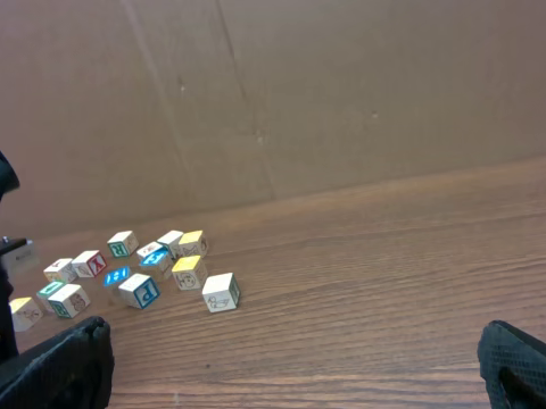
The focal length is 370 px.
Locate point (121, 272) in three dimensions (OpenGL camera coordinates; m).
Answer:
(-0.199, -0.089, -0.504)

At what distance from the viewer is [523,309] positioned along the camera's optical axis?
11.83 inches

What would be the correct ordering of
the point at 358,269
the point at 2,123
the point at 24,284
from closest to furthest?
the point at 358,269 → the point at 24,284 → the point at 2,123

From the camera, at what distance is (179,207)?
722mm

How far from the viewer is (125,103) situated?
647 millimetres

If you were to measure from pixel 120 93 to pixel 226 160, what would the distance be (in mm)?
208

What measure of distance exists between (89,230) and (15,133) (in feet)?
0.729

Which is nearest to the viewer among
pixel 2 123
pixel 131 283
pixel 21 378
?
pixel 21 378

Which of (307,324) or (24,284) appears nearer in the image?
(307,324)

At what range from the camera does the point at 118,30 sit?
591mm

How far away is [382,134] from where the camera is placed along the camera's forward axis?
580 mm

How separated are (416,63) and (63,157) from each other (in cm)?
65.3

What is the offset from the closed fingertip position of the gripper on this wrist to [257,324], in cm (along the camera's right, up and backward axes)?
(-2.3, -8.9, -28.8)

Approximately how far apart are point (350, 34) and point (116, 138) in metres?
0.440

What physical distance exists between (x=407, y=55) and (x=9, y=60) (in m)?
0.657

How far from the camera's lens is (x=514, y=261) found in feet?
1.166

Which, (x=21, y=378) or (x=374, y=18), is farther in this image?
(x=374, y=18)

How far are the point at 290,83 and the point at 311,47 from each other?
62 mm

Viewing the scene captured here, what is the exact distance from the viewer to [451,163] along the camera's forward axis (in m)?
0.578

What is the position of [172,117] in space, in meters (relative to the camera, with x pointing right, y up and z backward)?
(-0.168, 0.147, -0.640)

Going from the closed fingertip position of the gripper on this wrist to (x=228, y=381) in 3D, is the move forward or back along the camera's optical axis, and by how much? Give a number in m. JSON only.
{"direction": "forward", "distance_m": 0.234}

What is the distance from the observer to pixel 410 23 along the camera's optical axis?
1.654 ft

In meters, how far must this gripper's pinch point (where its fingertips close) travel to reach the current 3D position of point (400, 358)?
0.242

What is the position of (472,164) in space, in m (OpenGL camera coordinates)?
(0.325, 0.066, -0.572)

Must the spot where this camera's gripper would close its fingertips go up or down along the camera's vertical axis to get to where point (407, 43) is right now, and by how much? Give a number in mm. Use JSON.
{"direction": "up", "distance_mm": 267}

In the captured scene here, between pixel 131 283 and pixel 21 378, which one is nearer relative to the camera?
pixel 21 378

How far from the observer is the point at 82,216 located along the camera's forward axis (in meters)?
0.789
